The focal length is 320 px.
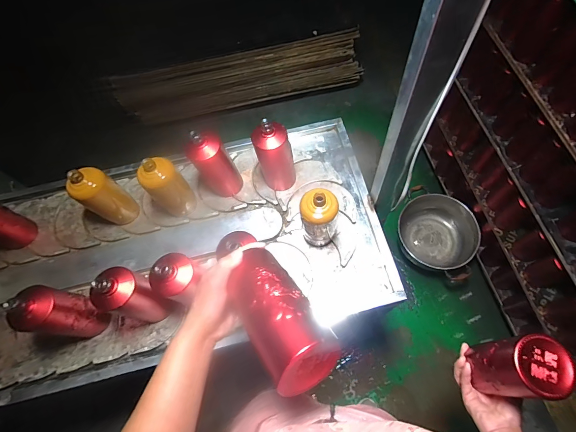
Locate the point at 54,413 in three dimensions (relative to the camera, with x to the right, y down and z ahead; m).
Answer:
(-0.895, 0.766, 1.350)

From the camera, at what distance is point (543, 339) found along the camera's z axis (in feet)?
1.353

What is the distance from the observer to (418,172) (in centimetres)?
170.7

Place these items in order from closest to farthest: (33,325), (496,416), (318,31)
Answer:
(496,416)
(33,325)
(318,31)

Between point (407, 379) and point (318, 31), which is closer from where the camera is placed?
point (407, 379)

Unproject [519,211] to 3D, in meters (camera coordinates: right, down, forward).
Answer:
(0.841, -0.018, 1.090)

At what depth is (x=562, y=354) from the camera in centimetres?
40.1

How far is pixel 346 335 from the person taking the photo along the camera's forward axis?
1327 mm

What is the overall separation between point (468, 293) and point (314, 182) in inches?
39.08

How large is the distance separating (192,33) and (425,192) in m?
1.344

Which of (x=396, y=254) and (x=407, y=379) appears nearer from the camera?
(x=407, y=379)

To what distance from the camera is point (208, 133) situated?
1.947 metres

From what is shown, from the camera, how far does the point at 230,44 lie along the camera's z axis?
166.7 cm

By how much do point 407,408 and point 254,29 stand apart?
5.971 ft

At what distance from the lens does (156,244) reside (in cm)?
86.1

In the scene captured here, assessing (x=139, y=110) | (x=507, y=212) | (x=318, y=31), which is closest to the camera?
(x=507, y=212)

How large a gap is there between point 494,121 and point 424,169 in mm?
631

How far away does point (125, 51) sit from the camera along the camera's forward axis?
1.680m

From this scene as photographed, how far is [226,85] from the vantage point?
5.775 ft

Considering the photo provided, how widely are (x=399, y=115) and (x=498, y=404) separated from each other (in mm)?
503

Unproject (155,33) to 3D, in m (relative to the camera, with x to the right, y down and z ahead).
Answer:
(-0.630, -0.884, 1.628)

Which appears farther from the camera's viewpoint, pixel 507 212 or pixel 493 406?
pixel 507 212

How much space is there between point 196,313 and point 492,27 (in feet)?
3.723
